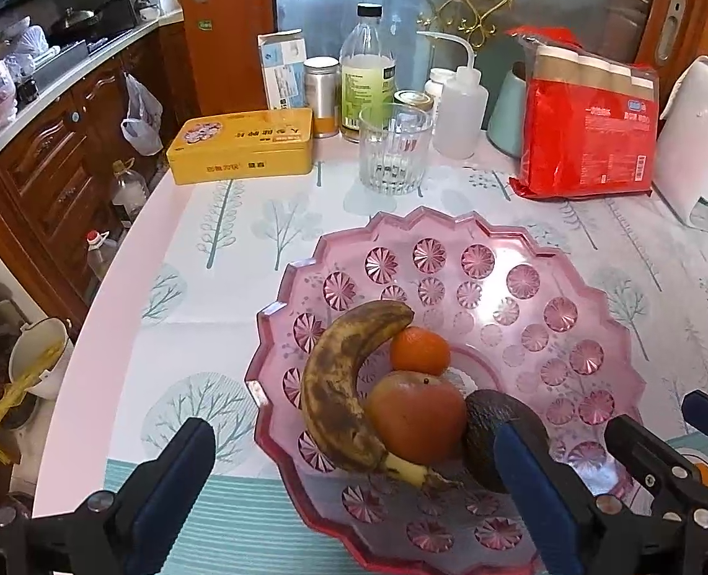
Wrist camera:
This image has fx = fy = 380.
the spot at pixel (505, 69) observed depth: 19.7in
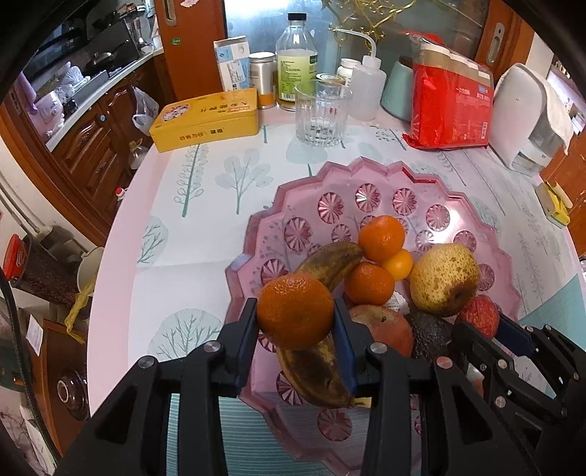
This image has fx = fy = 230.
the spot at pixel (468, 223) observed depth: 7.4in
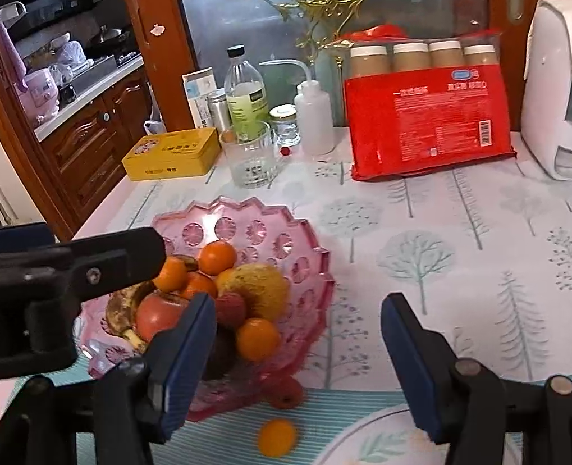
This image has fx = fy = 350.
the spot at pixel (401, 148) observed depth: 18.6in
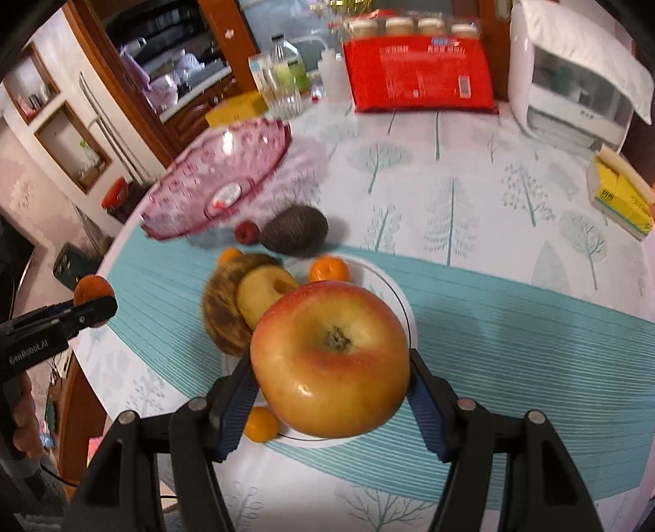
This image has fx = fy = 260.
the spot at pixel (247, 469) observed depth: 7.4in
